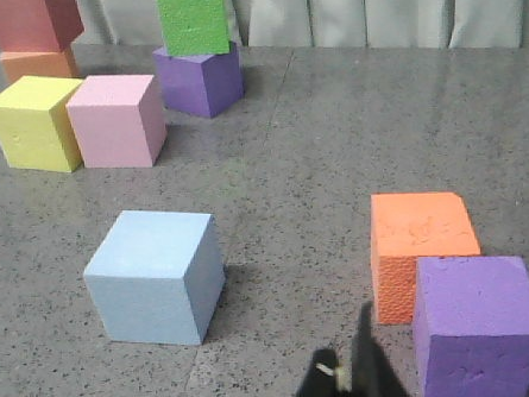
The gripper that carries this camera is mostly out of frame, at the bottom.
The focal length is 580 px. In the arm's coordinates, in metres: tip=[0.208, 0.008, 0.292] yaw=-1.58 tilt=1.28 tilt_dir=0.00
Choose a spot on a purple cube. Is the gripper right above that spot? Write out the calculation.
Purple cube: at (480, 333)
Where the gripper would land: below the image
Error right in the image ≈ 0.061 m
Error up in the image ≈ 0.130 m
Image right, in the arm's axes = (cos(yaw), sin(yaw)) = (cos(-1.58), sin(-1.58)) = (-0.009, -1.000)
Image up, in the arm's axes = (-sin(yaw), cos(yaw)) = (1.000, -0.009)
Move = error right × image right + error up × image up = 0.061 × (-0.009, -1.000) + 0.130 × (1.000, -0.009) = (0.129, -0.062) m
Target = tip + move = (0.208, 0.008) + (0.129, -0.062) = (0.337, -0.054) m
Distance to move = √(0.129² + (-0.062)²) = 0.143 m
Lined up (within 0.02 m)? 0.143 ≥ 0.02, so no
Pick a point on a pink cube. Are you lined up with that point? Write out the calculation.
Pink cube: at (117, 114)
Where the gripper would land: below the image
Error right in the image ≈ -0.194 m
Error up in the image ≈ 0.377 m
Image right, in the arm's axes = (cos(yaw), sin(yaw)) = (cos(-1.58), sin(-1.58)) = (-0.009, -1.000)
Image up, in the arm's axes = (-sin(yaw), cos(yaw)) = (1.000, -0.009)
Move = error right × image right + error up × image up = -0.194 × (-0.009, -1.000) + 0.377 × (1.000, -0.009) = (0.379, 0.191) m
Target = tip + move = (0.208, 0.008) + (0.379, 0.191) = (0.587, 0.199) m
Distance to move = √(0.379² + 0.191²) = 0.424 m
Lined up (within 0.02 m)? 0.424 ≥ 0.02, so no
